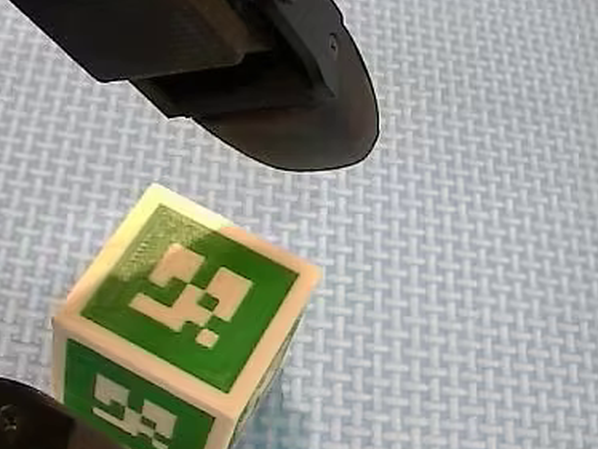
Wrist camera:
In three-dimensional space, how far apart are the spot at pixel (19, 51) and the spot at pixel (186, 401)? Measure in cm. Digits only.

11.3

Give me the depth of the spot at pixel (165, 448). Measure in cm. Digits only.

17.1

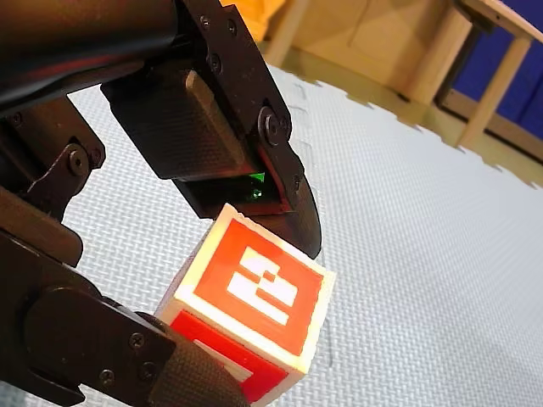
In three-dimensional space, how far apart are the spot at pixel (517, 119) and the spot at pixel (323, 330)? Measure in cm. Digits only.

256.4

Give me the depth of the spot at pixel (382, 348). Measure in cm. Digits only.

27.9

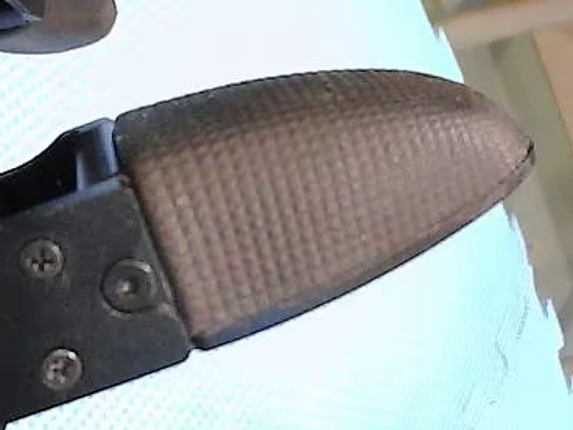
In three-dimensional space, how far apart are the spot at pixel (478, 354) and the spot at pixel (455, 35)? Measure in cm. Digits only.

124.6

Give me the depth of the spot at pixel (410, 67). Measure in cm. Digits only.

50.8

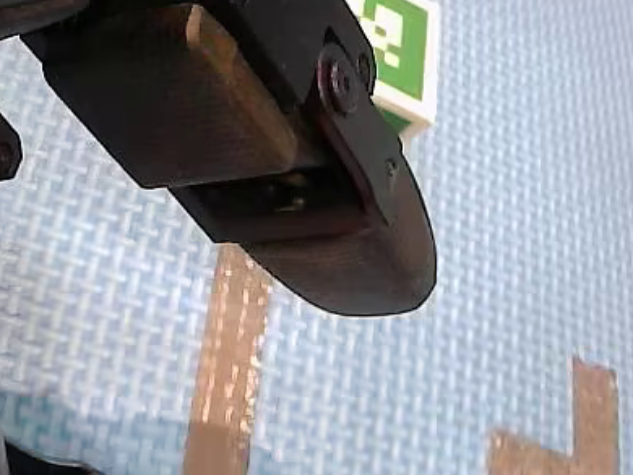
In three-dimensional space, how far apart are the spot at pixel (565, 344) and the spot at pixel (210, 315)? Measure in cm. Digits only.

8.7

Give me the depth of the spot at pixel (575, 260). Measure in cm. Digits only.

25.6

